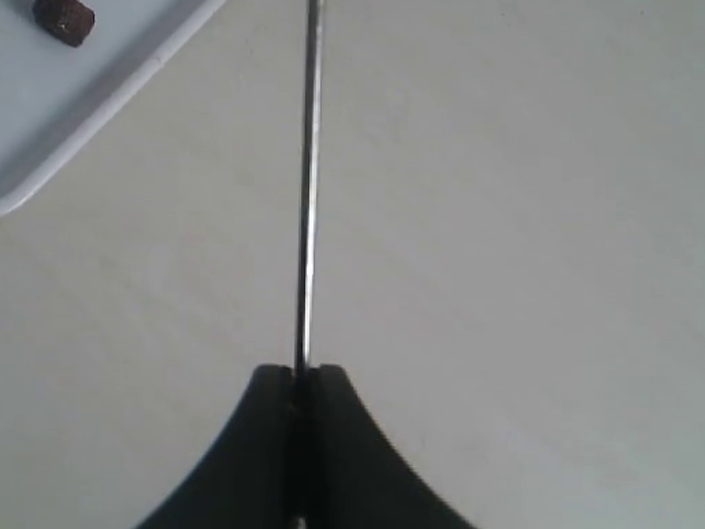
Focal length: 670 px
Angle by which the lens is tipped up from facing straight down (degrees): 25
